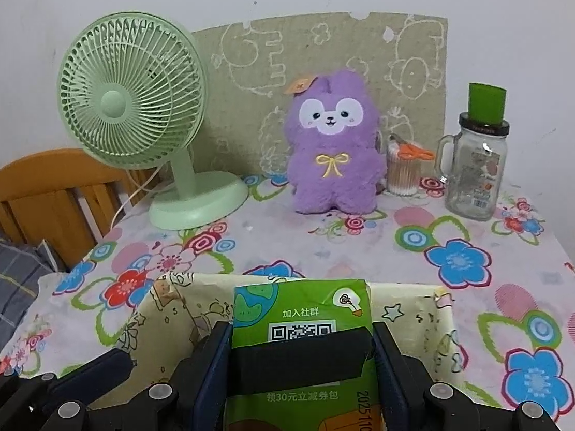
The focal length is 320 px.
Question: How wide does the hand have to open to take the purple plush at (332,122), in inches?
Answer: Approximately 4.6 in.

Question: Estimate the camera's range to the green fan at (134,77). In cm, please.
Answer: Approximately 28.6 cm.

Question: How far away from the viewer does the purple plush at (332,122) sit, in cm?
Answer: Approximately 41.0 cm.

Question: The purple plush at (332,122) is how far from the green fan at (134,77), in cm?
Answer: Approximately 26.2 cm.

